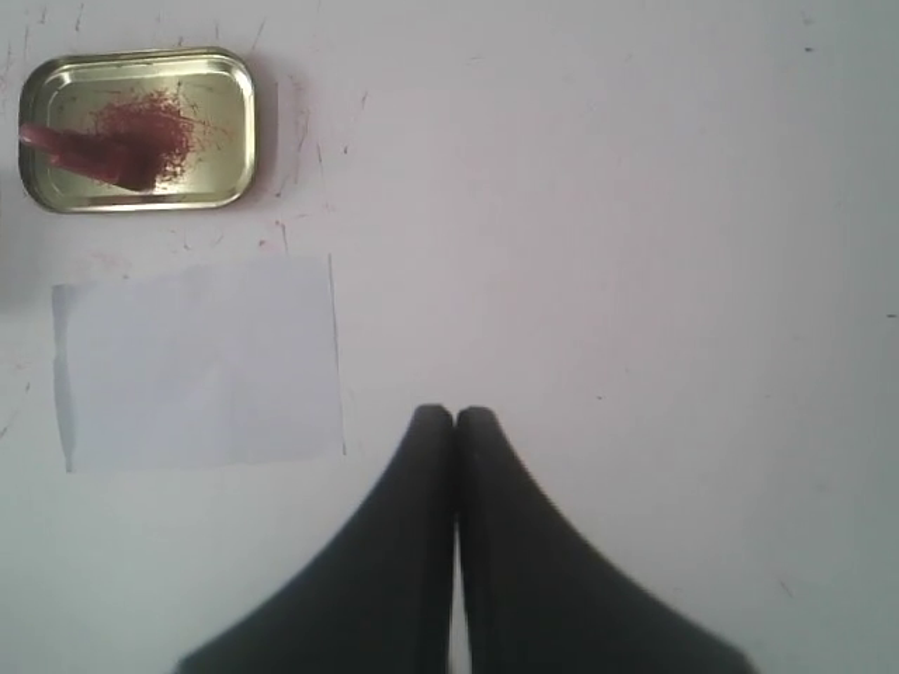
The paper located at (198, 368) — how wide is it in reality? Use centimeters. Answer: 10.5 cm
